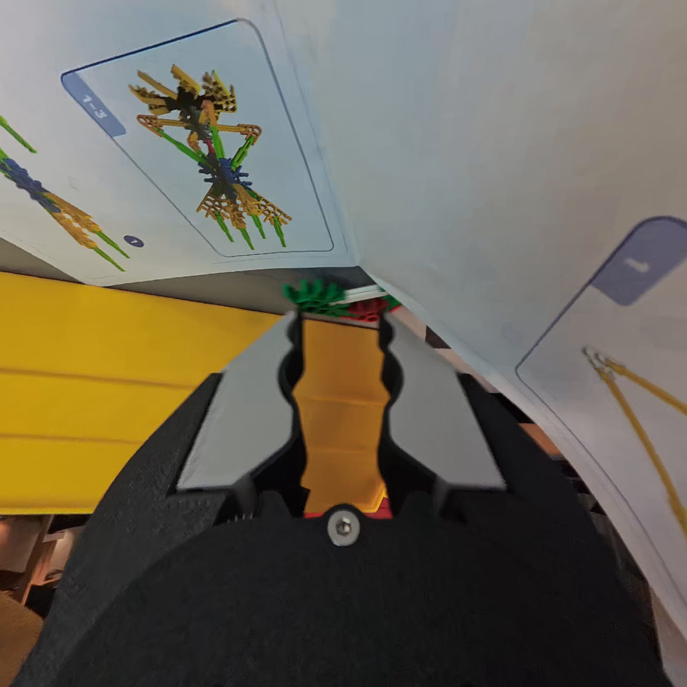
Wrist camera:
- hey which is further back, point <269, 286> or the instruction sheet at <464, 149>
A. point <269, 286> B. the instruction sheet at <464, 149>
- A
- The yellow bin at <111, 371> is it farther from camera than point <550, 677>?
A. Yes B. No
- A
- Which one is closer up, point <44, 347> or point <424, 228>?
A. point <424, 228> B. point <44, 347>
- A
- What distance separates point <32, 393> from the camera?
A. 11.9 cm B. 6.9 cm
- A
